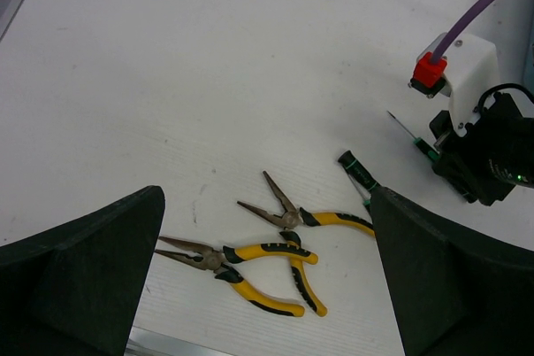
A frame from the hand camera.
- To nest the screwdriver near column 425, row 149 onto the pliers near column 213, row 259, which horizontal direction must the screwdriver near column 425, row 149 move as the camera sees it: right or left?
- left
- Zoomed in at the top of this image and scrolling down, which of the screwdriver near column 425, row 149 or the pliers near column 213, row 259 comes into view first?
- the screwdriver
- If someone said the camera shows the screwdriver near column 425, row 149 on the gripper's left, would you agree or disagree?
- disagree
- To extend this photo's scene beyond the gripper, continuing away from the pliers near column 213, row 259, should I add canvas on the right or left edge?
- right
